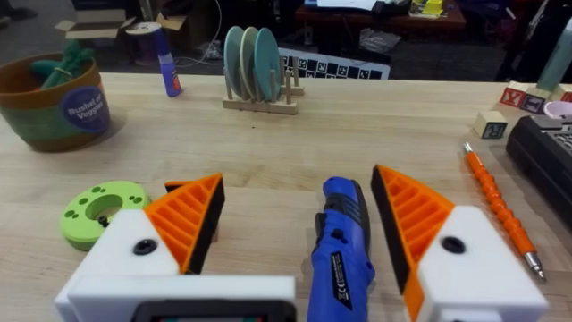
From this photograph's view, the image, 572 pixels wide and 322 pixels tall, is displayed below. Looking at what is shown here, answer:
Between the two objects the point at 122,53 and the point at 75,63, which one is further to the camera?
the point at 122,53

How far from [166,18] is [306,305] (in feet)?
11.27

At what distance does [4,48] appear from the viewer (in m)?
3.29

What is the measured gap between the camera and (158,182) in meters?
0.42

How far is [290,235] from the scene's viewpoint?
35.1 centimetres

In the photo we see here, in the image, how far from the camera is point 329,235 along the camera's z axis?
30.5 centimetres

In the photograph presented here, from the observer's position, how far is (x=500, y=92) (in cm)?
59.3

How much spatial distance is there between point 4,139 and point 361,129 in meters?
0.54

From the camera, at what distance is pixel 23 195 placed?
401 mm

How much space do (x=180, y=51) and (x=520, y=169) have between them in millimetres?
3338

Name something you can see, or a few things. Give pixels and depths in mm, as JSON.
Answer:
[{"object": "plate rack", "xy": [259, 106], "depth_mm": 541}, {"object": "flat green disc", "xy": [99, 210], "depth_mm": 374}, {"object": "bucket", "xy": [56, 106], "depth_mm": 422}, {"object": "blue screwdriver", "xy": [340, 242], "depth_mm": 295}]

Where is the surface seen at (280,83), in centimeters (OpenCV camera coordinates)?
(-1.7, -12.2, 55.0)

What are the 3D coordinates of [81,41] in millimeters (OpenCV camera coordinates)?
(-1867, -1028, 2926)

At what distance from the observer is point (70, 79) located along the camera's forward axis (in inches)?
17.83

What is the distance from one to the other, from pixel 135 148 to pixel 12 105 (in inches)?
5.76

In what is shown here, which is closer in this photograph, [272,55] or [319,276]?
[319,276]

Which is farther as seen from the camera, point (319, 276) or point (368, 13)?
point (368, 13)

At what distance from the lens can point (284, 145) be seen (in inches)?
18.69
